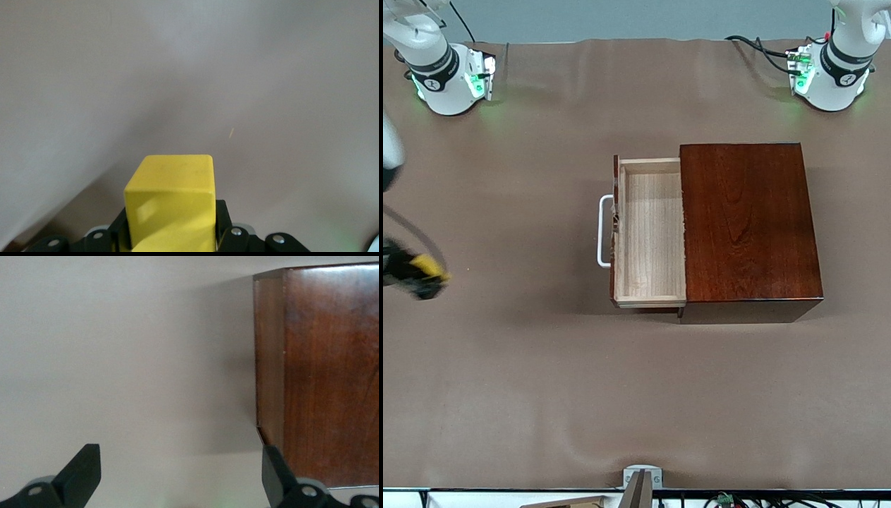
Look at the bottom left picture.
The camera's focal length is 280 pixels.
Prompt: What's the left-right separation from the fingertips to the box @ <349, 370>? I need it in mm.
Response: Just about 224 millimetres right.

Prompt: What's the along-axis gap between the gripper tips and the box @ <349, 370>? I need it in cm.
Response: The box @ <349, 370> is 22.7 centimetres ahead.

